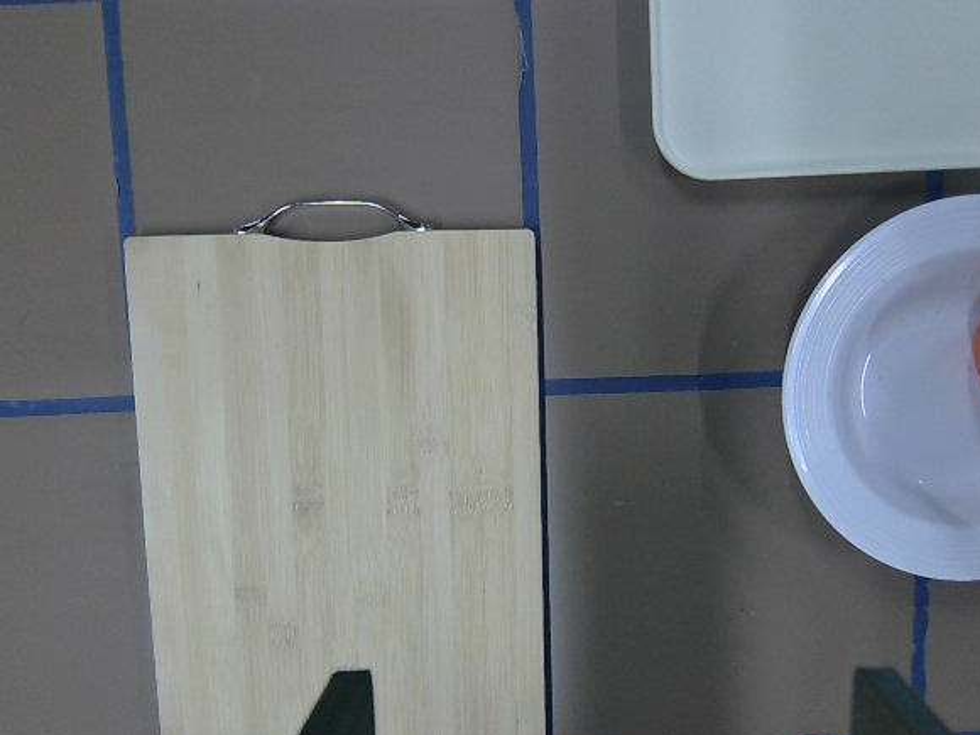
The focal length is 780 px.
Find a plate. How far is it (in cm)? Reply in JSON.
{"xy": [909, 460], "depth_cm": 47.8}
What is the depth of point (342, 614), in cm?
48.1
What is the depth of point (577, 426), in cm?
48.2
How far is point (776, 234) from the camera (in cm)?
46.9
